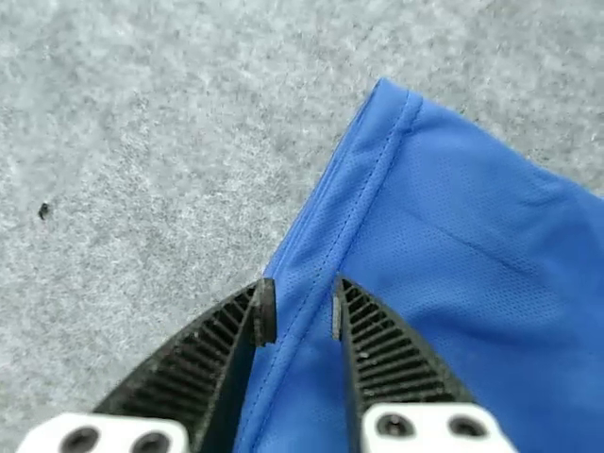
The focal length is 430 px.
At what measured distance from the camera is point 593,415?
0.147m

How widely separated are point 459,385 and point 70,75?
0.171 m

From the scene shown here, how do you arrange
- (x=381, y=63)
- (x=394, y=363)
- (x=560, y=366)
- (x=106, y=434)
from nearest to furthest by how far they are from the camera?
(x=106, y=434), (x=394, y=363), (x=560, y=366), (x=381, y=63)

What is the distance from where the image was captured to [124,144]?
6.57 inches

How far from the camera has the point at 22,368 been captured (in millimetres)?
157

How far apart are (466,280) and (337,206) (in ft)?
0.171

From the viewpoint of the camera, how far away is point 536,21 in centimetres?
17.9

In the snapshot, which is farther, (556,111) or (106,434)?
(556,111)

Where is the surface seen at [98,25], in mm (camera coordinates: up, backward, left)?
(77, -171, 76)

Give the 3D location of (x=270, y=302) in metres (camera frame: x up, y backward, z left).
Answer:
(-0.023, -0.121, 0.006)

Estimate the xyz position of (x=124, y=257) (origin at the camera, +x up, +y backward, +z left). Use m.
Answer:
(-0.014, -0.163, 0.063)

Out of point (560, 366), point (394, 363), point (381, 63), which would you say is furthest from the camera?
point (381, 63)

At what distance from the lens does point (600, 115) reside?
176 mm

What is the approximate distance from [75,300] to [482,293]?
14.7cm

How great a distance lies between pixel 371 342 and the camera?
98 mm

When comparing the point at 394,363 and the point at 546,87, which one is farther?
the point at 546,87

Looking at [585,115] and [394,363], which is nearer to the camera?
[394,363]

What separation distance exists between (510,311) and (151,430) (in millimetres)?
126

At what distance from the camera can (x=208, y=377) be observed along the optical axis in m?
0.090

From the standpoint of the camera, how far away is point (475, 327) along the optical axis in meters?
0.149

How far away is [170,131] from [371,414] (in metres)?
0.131

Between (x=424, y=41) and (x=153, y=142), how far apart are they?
0.380 ft

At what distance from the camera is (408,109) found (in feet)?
0.523
